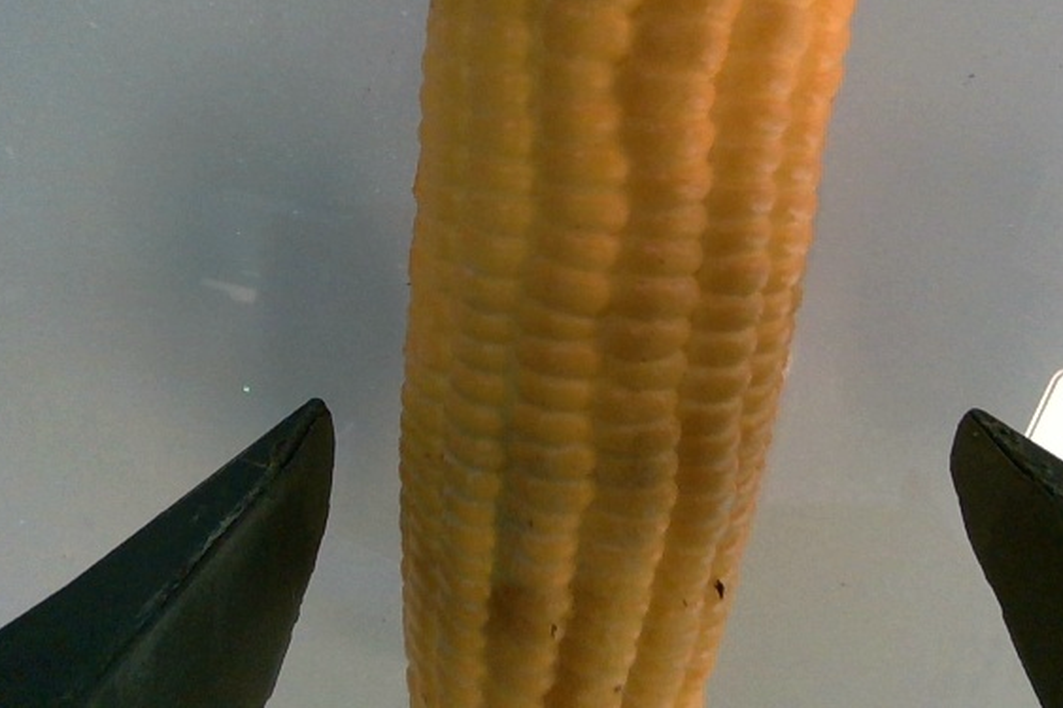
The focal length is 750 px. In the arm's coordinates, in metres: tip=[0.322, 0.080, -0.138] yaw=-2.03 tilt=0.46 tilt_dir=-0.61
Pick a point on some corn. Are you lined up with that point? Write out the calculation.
Corn: pixel (618, 235)
Spot straight below the gripper: (639, 432)
Offset right in the picture ≈ -0.007 m
Offset up in the picture ≈ 0.027 m
Picture right, in the arm's axes = (cos(yaw), sin(yaw)) = (cos(-2.03), sin(-2.03)) = (-0.443, -0.896)
Picture up, in the arm's axes = (-sin(yaw), cos(yaw)) = (0.896, -0.443)
Move = offset right × picture right + offset up × picture up = -0.007 × (-0.443, -0.896) + 0.027 × (0.896, -0.443) = (0.027, -0.006) m
Target = tip + move = (0.322, 0.080) + (0.027, -0.006) = (0.349, 0.074) m
Length of the move = √(0.027² + (-0.006)²) = 0.028 m
Lined up (within 0.02 m)? 0.028 ≥ 0.02, so no
